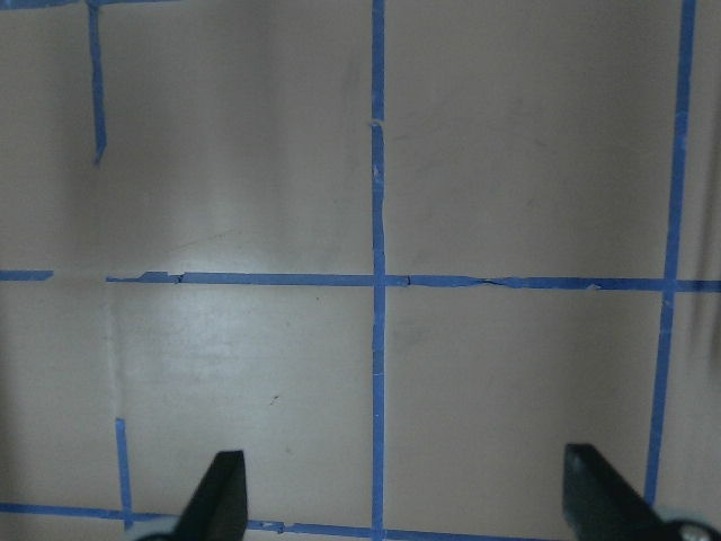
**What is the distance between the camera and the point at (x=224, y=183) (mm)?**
453 mm

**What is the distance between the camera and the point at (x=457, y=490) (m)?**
0.474 m

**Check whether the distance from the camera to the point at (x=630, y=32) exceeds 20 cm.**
Yes

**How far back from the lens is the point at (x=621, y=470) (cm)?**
45.6 cm

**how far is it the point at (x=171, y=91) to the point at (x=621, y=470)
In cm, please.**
50.7 cm

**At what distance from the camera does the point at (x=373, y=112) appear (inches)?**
17.0 in

